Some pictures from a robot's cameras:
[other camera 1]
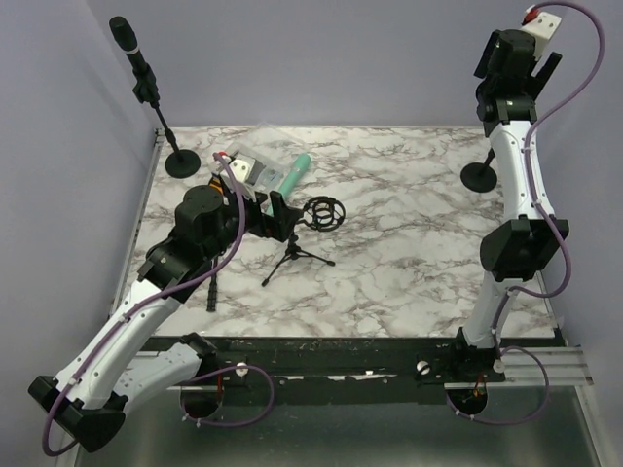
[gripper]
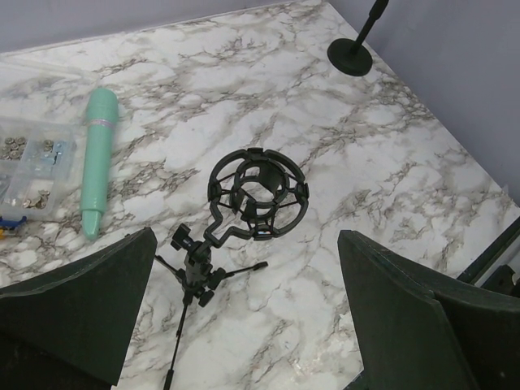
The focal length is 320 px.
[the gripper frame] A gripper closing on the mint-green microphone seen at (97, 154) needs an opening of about 33 mm.
